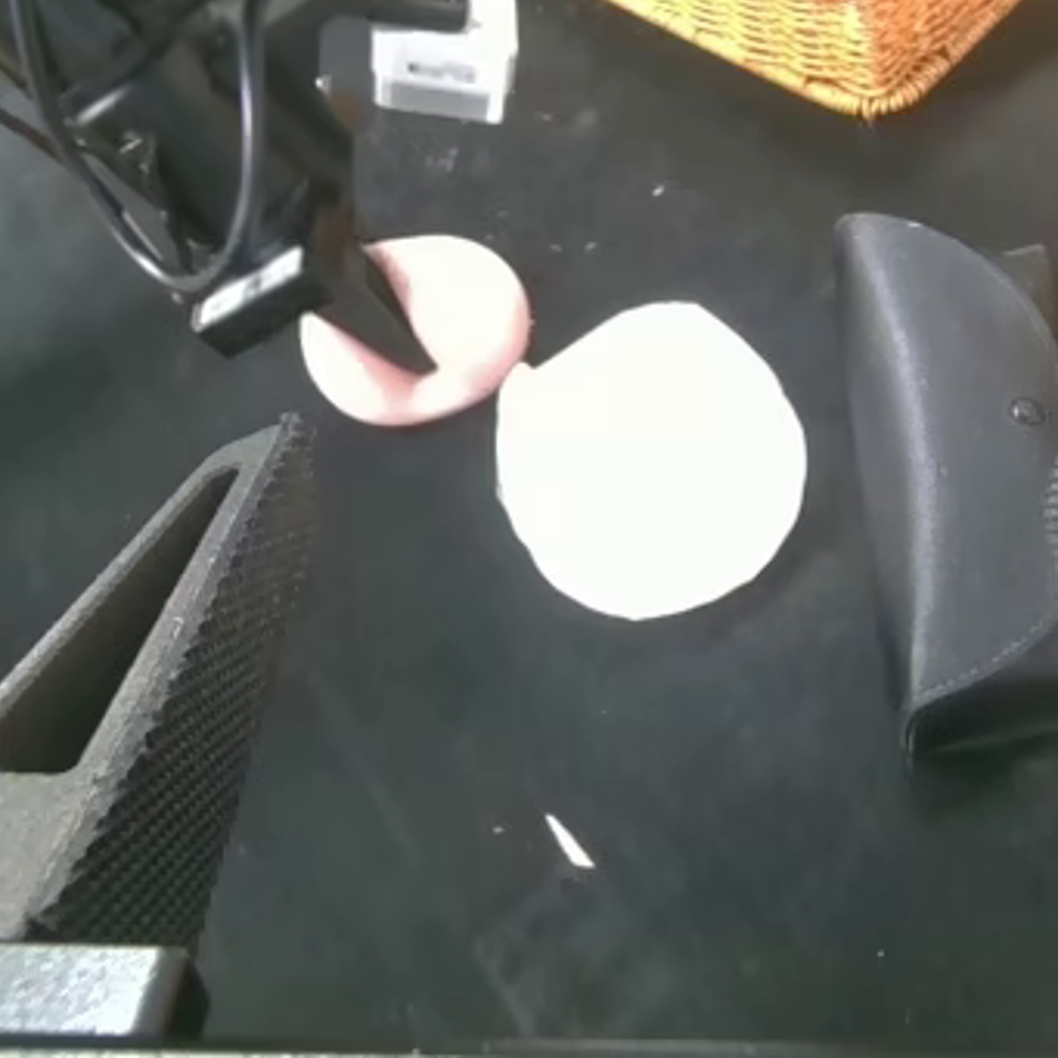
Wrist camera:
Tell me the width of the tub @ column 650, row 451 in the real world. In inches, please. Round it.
4in

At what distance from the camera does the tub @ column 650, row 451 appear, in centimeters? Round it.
33cm

